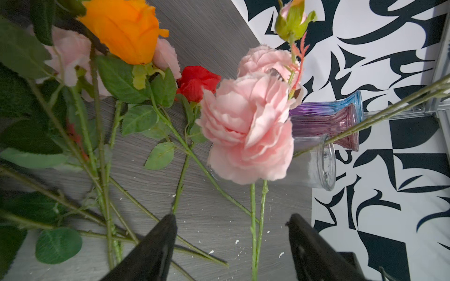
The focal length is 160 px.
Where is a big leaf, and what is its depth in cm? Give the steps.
Position in the image: (114, 69)
Edge pixels: (108, 91), (133, 67)
Span in the image = sqrt((133 - 108)^2 + (91 - 67)^2) = 35 px
Actual span: about 3.8 cm
Distance from the camera = focal length * actual span / span in the image = 160 * 3.8 / 35 = 17.4 cm
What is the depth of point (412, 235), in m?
0.553
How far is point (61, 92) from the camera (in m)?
0.148
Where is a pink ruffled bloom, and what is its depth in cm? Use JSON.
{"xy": [164, 59], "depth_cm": 19.9}
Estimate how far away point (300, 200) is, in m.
0.637
